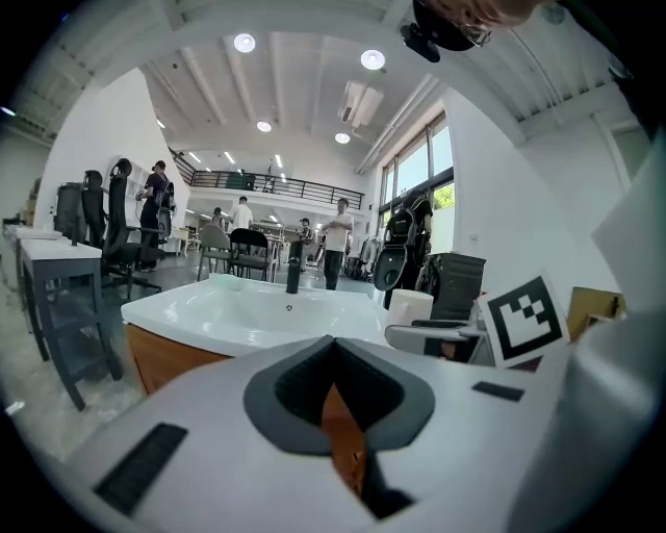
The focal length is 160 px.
Operator: What's the distance to the spot at (377, 198) from the camera position, in metres? Answer in a sentence.
Robot: It's roughly 5.35 meters from the lens.
Operator: Where along the depth axis is the spot at (201, 293), counting from the camera, in metres? Tell me briefly.
Robot: Maybe 0.33 meters.
Operator: Could you estimate how far the spot at (302, 136) is from the camera, in metres? Tell me briefly.
Robot: Depth: 5.20 meters.
Operator: Under 2.8 meters from the camera, the spot at (429, 216)? True or false?
Robot: true
Operator: i need the depth for the spot at (364, 277)
Answer in metres. Answer in a sentence.
Robot: I'd estimate 5.10 meters.
Operator: What's the range from the camera to the spot at (344, 125), in metres? Tell me briefly.
Robot: Approximately 4.56 meters.
Operator: Checking: how far is the spot at (364, 277) from the spot at (377, 198), in metres? Tell me briefly.
Robot: Approximately 2.90 meters.
